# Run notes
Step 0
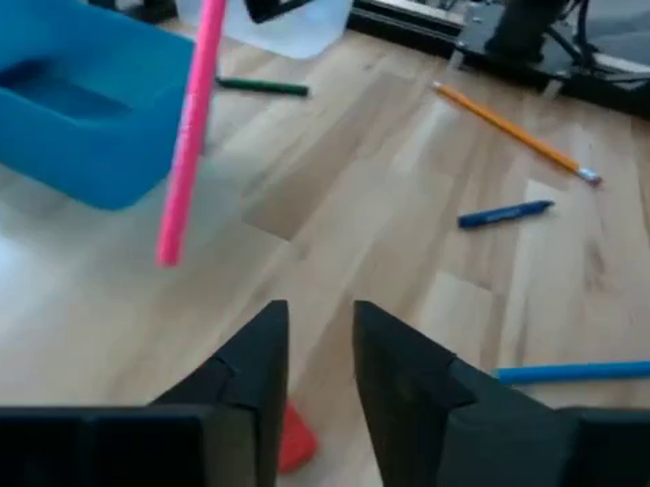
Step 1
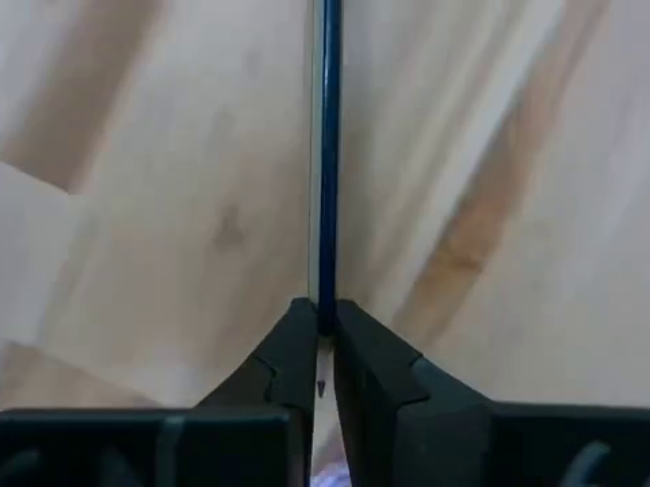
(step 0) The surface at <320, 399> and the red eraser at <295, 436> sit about 0.024 metres from each other.
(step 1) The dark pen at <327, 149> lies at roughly 0.110 metres from the camera.
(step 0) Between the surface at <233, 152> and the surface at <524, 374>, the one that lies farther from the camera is the surface at <233, 152>.
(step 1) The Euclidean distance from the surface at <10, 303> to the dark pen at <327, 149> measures 0.088 metres.
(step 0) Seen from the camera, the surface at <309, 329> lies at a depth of 0.234 metres.
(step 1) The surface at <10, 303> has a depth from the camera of 0.102 metres.
